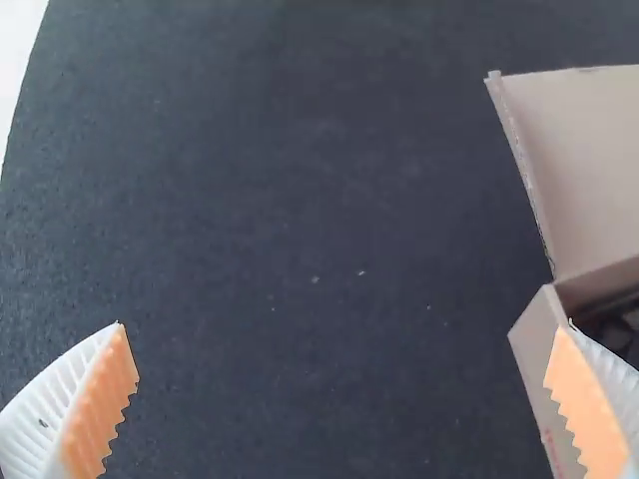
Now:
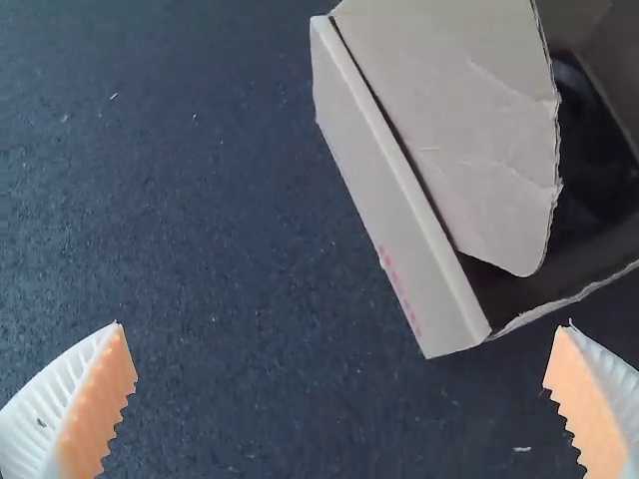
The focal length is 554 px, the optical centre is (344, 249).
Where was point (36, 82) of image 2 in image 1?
[280, 235]
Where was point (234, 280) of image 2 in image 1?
[444, 435]
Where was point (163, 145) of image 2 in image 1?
[400, 325]
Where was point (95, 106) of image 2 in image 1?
[341, 277]
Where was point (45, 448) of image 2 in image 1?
on the gripper
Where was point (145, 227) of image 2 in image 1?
[382, 386]
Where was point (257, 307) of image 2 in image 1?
[457, 455]
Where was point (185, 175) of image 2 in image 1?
[416, 353]
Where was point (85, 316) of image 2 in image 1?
[322, 442]
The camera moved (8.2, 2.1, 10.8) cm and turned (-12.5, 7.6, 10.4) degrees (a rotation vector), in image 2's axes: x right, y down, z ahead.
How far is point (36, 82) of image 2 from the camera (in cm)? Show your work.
In image 1: (280, 235)
Lens distortion: too large to triangulate
Estimated depth ≈ 27.1 cm
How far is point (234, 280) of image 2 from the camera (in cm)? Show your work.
In image 1: (444, 435)
Lens distortion: too large to triangulate
Estimated depth ≈ 24.5 cm
